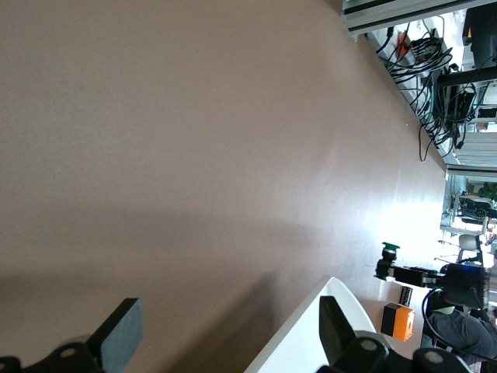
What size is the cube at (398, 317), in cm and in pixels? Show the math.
Real span ≈ 9.1 cm
Opposite edges: (395, 338), (400, 305)
Apparent span = √((400 − 395)² + (338 − 305)²) = 33 px
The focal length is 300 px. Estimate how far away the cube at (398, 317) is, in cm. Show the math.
Distance from the camera = focal length × real span ÷ apparent span = 300 × 9.1 ÷ 33 = 82.7 cm
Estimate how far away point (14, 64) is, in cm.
18.6
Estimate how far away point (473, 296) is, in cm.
53.2
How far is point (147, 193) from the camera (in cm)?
26.4
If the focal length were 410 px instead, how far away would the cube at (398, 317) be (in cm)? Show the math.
Distance from the camera = focal length × real span ÷ apparent span = 410 × 9.1 ÷ 33 = 113.1 cm
